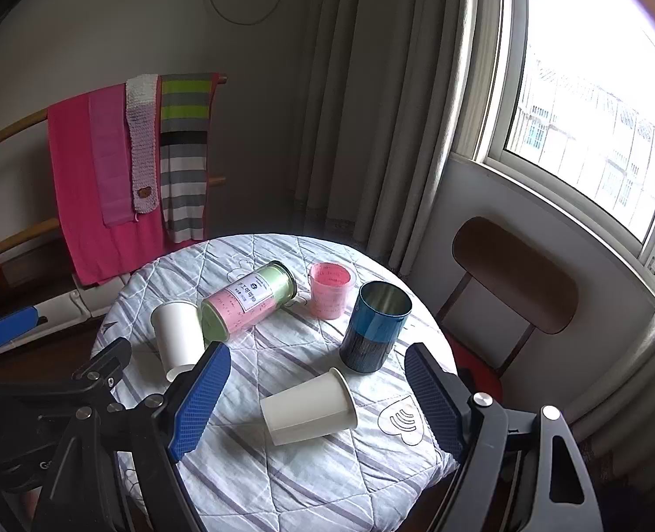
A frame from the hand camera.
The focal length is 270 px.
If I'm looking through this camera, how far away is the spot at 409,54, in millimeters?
That's 649 millimeters.
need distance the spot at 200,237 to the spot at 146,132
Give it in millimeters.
approx 536 millimeters
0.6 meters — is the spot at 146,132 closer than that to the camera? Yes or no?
No
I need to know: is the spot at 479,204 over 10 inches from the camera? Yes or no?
Yes
